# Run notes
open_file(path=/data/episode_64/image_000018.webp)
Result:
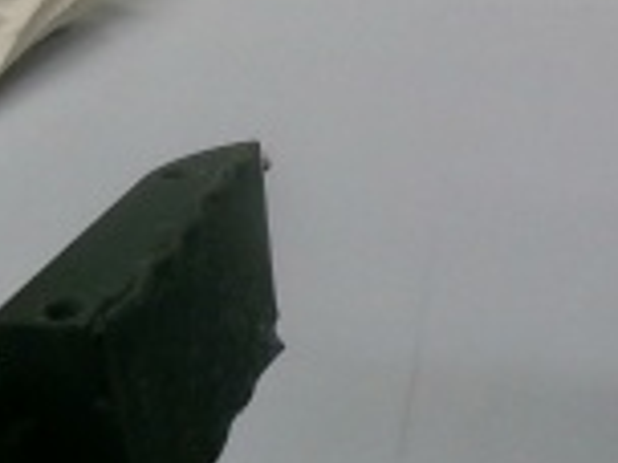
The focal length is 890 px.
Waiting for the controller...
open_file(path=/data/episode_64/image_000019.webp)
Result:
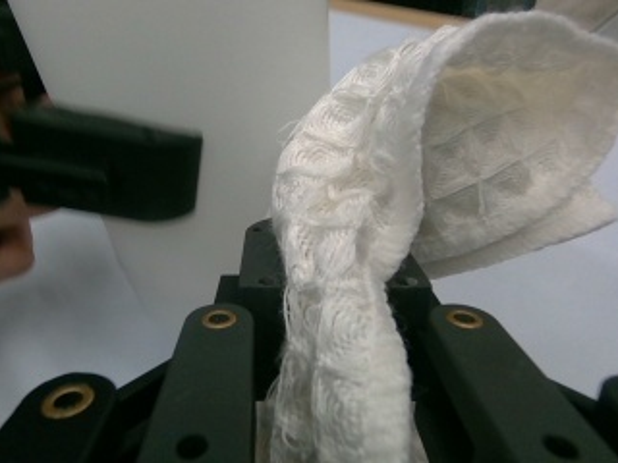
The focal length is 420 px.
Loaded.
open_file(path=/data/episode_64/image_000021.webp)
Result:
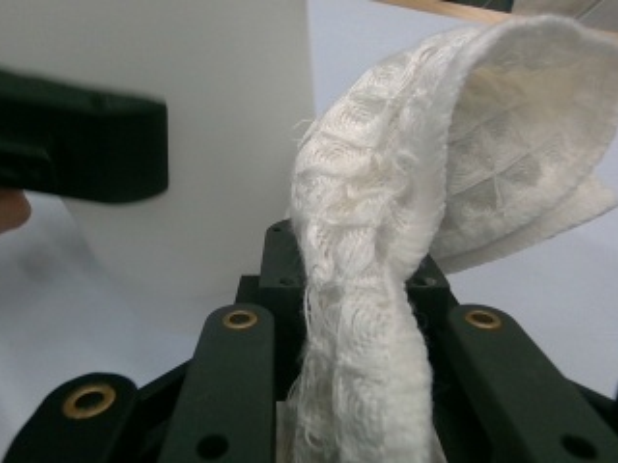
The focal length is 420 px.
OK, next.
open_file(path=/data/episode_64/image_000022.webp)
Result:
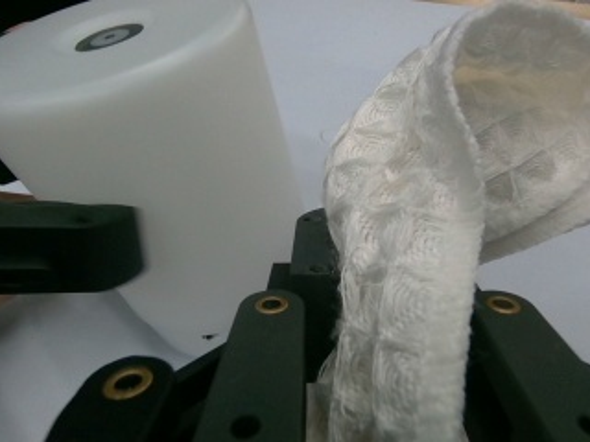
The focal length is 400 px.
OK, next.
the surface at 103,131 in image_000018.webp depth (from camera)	265 millimetres
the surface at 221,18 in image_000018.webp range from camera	303 millimetres
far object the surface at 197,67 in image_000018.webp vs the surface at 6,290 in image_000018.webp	The surface at 197,67 in image_000018.webp
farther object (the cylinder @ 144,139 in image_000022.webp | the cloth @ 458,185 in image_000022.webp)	The cylinder
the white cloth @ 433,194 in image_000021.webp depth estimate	76 millimetres
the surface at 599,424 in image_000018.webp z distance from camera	160 millimetres
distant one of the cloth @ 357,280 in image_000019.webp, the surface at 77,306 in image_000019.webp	The surface at 77,306 in image_000019.webp
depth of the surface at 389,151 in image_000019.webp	81 millimetres
